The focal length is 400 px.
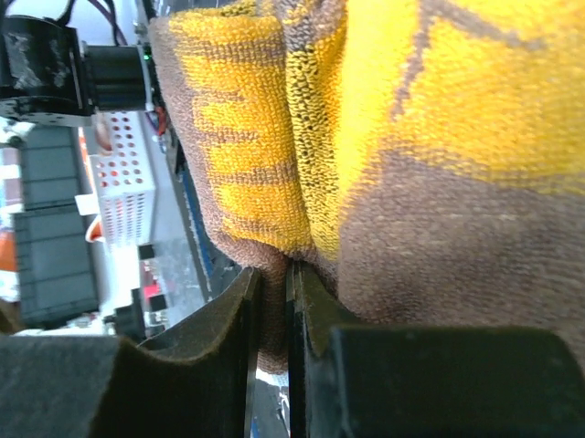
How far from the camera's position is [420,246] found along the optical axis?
0.296 feet

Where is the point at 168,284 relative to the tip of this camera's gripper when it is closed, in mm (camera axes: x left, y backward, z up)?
(202, -518, -91)

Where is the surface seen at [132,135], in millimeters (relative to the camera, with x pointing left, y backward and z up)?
(234, -585, 123)

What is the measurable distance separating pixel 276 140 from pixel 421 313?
0.06 metres

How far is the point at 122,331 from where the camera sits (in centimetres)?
100.7

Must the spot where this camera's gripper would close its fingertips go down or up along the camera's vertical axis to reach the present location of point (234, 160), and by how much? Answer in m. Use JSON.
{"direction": "up", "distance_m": 0.037}

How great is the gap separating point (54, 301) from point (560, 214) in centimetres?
253.8

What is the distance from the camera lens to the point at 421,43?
0.08 metres

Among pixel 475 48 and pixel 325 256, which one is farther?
pixel 325 256

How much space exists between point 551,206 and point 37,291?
100.78 inches

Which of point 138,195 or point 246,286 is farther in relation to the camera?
point 138,195

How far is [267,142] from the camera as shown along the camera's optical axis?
12.1 cm

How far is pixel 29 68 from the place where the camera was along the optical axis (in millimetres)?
326

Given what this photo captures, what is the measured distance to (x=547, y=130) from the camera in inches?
2.61

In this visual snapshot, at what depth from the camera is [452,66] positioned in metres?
0.07

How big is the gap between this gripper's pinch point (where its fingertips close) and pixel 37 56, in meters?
0.31

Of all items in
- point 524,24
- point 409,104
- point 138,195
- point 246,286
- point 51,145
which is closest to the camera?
point 524,24

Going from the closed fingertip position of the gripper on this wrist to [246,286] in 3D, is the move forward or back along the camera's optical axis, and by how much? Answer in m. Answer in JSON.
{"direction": "back", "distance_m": 0.036}

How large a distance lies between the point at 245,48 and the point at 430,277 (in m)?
0.08

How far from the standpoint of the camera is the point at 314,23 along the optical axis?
10.3 centimetres

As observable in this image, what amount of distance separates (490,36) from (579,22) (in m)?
0.01

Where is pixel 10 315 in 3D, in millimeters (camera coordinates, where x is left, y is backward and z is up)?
(1573, -2207, -538)

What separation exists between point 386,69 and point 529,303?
0.06 m

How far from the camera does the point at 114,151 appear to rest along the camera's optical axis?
1.884ft

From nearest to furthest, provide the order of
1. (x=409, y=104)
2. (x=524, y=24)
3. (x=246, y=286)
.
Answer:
1. (x=524, y=24)
2. (x=409, y=104)
3. (x=246, y=286)

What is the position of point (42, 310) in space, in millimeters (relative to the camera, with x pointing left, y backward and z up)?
(1352, -2142, -497)
